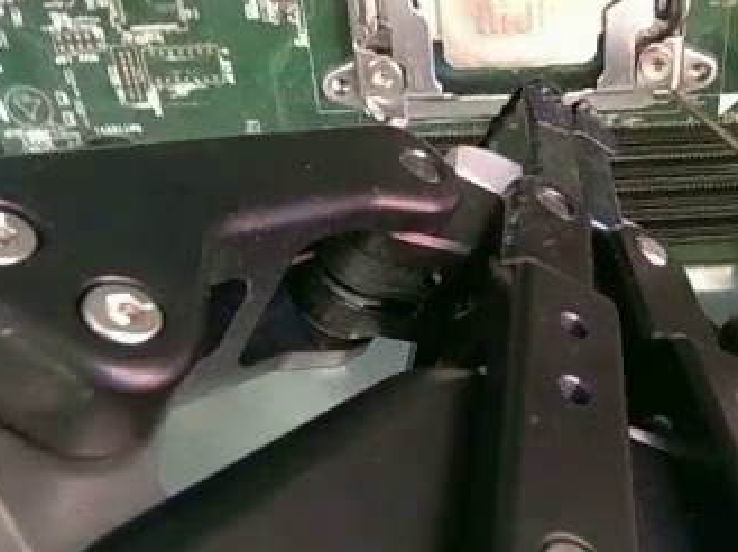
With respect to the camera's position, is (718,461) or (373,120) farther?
(373,120)

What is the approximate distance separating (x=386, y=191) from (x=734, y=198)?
170mm

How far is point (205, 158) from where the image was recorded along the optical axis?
9.3 cm

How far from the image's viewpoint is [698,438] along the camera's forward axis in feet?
0.284

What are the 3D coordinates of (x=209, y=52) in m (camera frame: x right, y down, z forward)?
(-0.041, -0.058, 0.232)

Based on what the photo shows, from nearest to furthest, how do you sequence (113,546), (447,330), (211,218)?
(113,546)
(211,218)
(447,330)

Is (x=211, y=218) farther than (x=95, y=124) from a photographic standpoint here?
No

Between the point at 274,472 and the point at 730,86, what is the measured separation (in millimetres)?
192

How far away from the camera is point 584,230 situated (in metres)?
0.117

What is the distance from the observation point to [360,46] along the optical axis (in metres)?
0.221

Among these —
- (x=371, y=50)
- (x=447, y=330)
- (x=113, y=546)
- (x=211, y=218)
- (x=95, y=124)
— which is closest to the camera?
(x=113, y=546)

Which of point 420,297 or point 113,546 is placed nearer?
point 113,546

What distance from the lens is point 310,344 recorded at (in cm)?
10.8

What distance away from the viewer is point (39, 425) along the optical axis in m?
0.071

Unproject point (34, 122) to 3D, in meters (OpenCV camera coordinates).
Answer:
(-0.090, -0.042, 0.251)

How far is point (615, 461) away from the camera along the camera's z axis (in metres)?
0.075

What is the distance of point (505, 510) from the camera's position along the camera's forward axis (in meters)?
0.067

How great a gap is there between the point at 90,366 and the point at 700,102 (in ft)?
0.645

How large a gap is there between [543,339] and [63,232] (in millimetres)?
44

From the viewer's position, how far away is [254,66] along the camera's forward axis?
0.233 metres

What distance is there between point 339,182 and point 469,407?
30 mm

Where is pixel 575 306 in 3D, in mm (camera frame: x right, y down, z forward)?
(22, 3, 94)

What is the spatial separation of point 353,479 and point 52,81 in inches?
7.87
